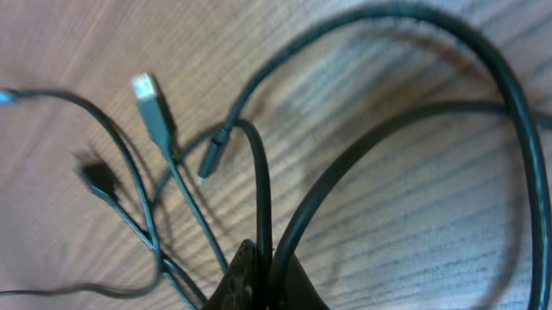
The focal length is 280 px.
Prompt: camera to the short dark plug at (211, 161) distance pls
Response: about 155 mm

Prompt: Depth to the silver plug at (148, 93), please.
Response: about 166 mm

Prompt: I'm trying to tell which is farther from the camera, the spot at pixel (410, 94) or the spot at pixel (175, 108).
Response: the spot at pixel (175, 108)

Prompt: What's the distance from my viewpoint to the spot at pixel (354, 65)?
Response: about 115 mm

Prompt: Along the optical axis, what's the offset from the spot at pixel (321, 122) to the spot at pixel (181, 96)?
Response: about 31 mm

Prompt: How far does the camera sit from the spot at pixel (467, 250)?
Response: about 114 mm

